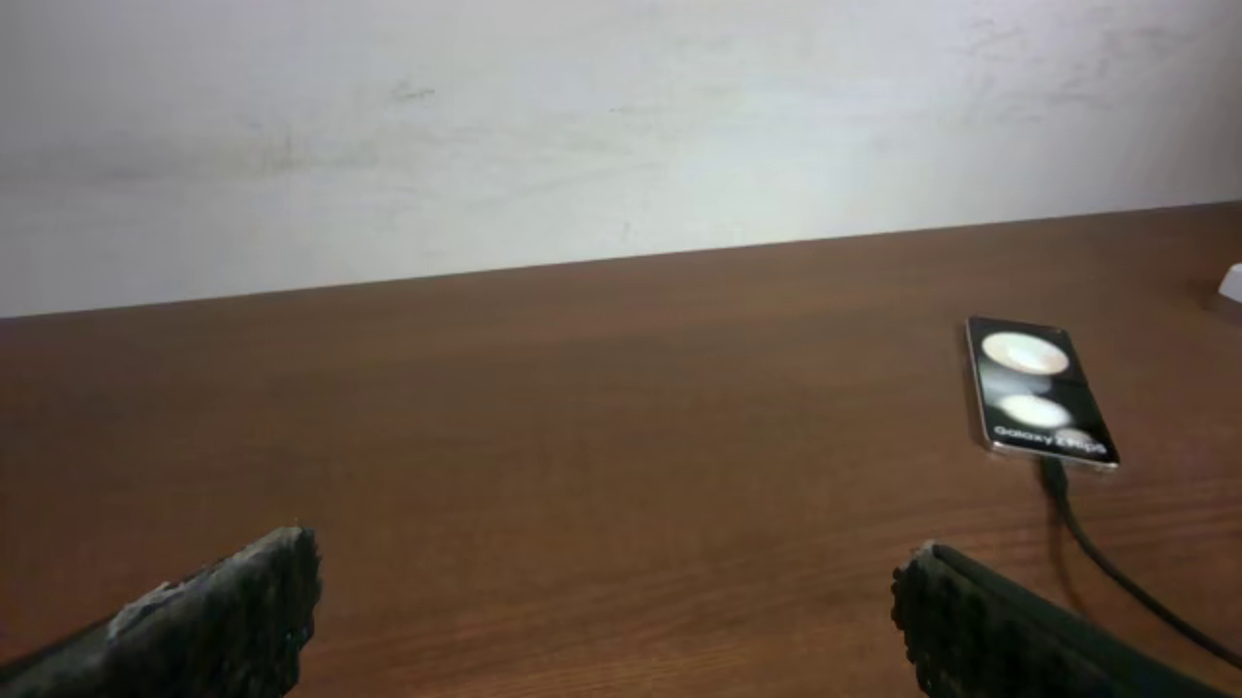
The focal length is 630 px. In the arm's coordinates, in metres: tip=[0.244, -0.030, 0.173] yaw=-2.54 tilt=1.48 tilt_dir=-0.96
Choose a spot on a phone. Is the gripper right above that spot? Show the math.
Phone: pixel (1037, 400)
Spot straight below the gripper: below the picture
Error right in the picture ≈ 0.270 m
Error up in the picture ≈ 0.279 m
Picture right, in the arm's axes = (cos(yaw), sin(yaw)) = (cos(-2.54), sin(-2.54)) = (-0.824, -0.566)
Picture up, in the arm's axes = (-sin(yaw), cos(yaw)) = (0.566, -0.824)
Move = error right * picture right + error up * picture up = 0.270 * (-0.824, -0.566) + 0.279 * (0.566, -0.824) = (-0.065, -0.383) m
Goal = tip + move = (0.244, -0.030) + (-0.065, -0.383) = (0.179, -0.413) m
Length of the move = sqrt((-0.065)^2 + (-0.383)^2) = 0.388 m
Lined up (within 0.02 m)? 0.388 >= 0.02, so no
